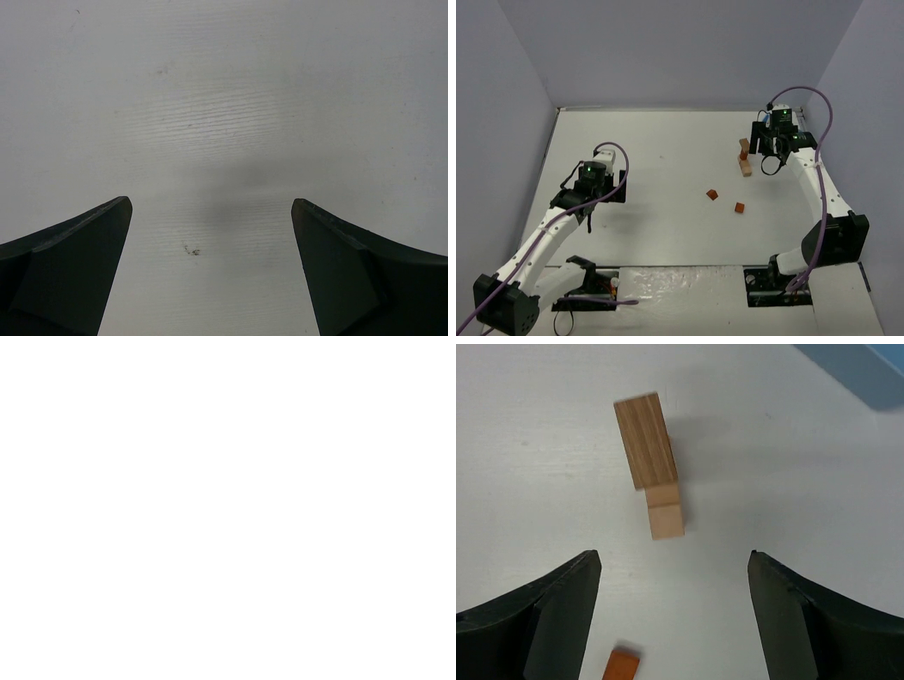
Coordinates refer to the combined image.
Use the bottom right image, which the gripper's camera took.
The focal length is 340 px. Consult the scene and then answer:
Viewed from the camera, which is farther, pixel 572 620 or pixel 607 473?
pixel 607 473

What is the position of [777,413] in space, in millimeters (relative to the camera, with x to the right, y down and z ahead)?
(93, -95, 325)

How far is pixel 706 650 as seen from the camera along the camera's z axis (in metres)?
0.36

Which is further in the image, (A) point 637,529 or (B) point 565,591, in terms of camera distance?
(A) point 637,529

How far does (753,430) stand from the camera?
0.33m

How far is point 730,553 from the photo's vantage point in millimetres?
343

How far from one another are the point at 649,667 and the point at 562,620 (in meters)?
0.29

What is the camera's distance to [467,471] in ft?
1.05

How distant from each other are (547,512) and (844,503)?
0.29 m

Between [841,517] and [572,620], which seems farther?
[841,517]

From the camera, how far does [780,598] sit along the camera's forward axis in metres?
0.10

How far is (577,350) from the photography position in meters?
0.31

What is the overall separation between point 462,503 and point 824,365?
1.216 feet

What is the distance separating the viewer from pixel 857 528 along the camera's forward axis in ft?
1.13

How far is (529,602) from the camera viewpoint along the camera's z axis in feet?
0.28

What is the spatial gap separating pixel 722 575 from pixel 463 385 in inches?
12.17

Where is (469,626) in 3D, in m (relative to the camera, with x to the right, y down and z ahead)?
(-0.042, 0.023, 0.065)
